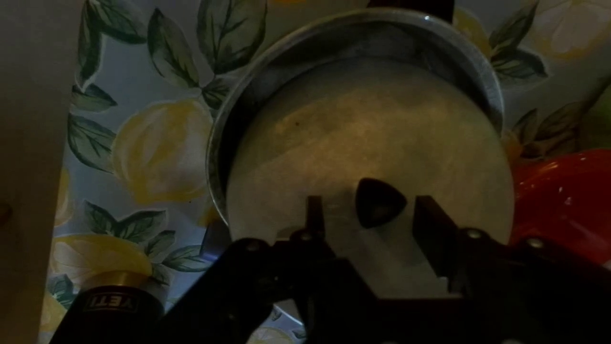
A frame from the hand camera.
Query: After mirroring the image left-to-right, which would appear higher, the lid or the knob?
A. the knob
B. the lid
Result: B
Query: If the photo were rotated 90 degrees clockwise, which would be further left: the knob or the lid?
A. the lid
B. the knob
Result: B
